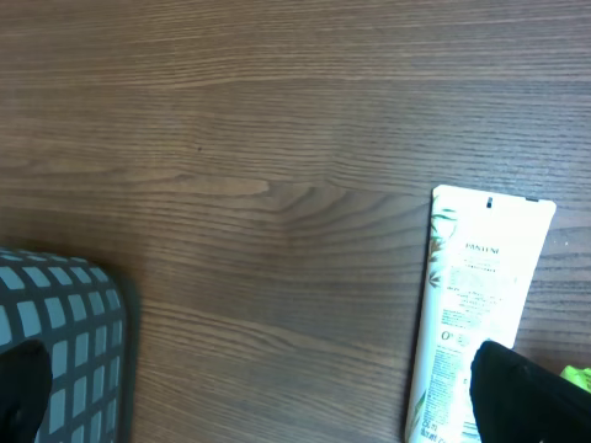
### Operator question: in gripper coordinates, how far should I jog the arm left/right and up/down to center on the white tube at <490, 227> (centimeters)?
Go 16.6 cm to the right and 5.3 cm down.

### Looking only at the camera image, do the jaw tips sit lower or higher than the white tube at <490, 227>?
The jaw tips are lower in the camera image.

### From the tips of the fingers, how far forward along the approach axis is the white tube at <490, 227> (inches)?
The white tube at <490, 227> is 7.0 in ahead.

